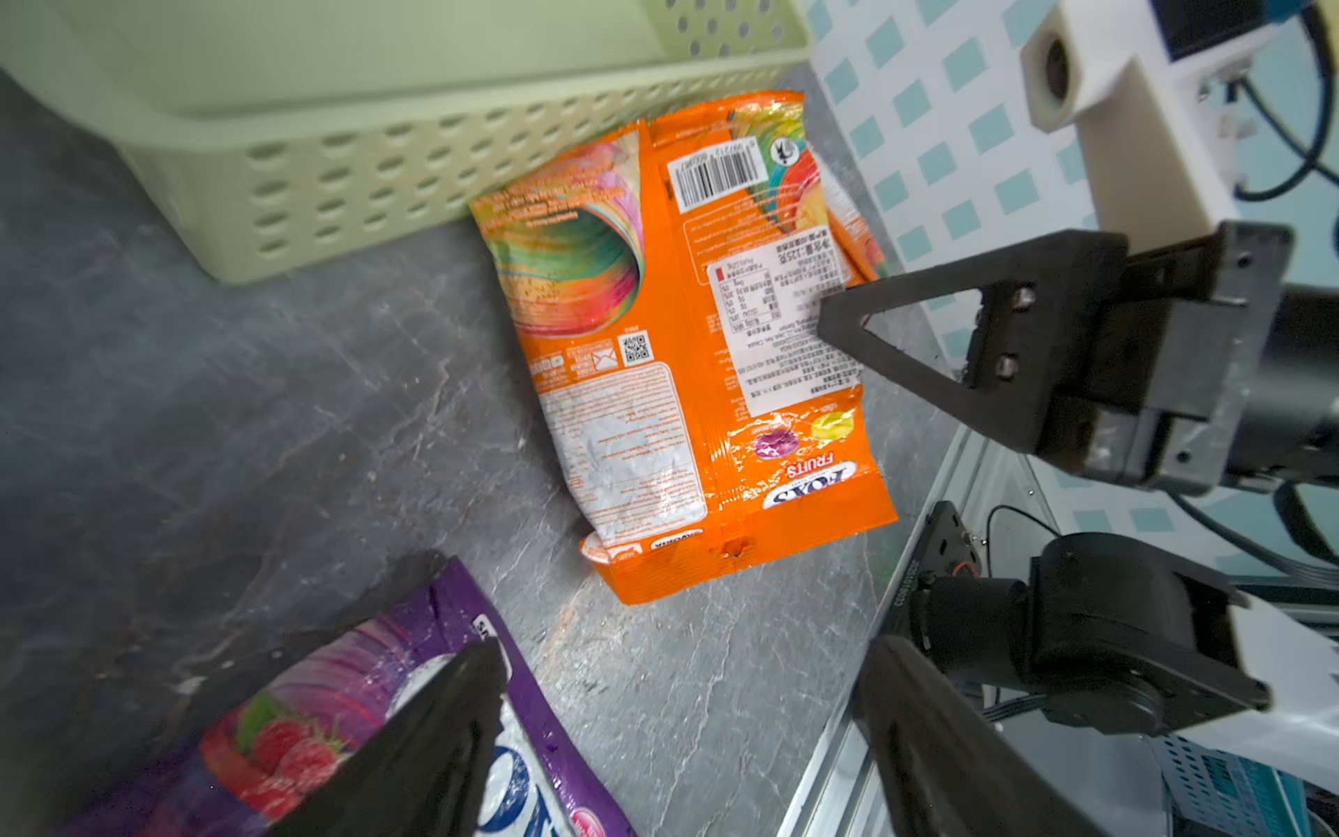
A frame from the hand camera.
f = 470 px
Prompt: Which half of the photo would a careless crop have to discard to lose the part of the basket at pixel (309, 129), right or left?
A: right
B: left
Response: B: left

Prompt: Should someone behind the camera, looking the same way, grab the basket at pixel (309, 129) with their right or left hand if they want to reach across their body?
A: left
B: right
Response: B: right

